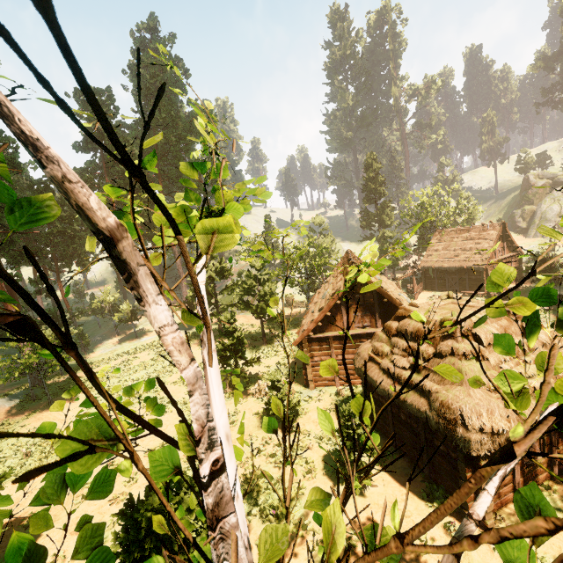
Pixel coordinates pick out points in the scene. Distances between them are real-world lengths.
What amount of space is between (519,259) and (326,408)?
34963mm

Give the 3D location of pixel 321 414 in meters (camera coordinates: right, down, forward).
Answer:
(0.29, 0.98, 2.06)

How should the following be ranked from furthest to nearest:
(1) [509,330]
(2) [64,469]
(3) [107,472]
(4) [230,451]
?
1. (1) [509,330]
2. (2) [64,469]
3. (3) [107,472]
4. (4) [230,451]

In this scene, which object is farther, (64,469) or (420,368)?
(420,368)

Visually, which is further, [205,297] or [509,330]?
[509,330]

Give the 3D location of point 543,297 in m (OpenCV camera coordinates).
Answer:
(2.97, 0.18, 3.20)

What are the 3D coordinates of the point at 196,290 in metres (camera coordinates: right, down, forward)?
(-0.42, 0.05, 1.39)

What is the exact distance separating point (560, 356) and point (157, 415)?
579 cm

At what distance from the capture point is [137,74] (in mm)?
812

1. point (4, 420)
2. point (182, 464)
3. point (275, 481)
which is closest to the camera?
point (275, 481)

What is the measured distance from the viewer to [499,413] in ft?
28.8

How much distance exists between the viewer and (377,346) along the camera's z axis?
13398mm

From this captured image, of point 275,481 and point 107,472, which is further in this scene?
point 275,481

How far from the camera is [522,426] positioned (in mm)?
1018

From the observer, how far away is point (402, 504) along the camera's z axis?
10797mm

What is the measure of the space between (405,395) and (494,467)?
11.6 meters

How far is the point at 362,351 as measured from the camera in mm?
14078

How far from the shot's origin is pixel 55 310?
3659 centimetres

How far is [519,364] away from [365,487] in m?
7.71

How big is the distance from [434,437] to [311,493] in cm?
1102

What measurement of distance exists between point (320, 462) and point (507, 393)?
12.7 metres

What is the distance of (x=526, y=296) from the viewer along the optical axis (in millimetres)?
30484

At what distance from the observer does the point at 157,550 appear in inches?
262
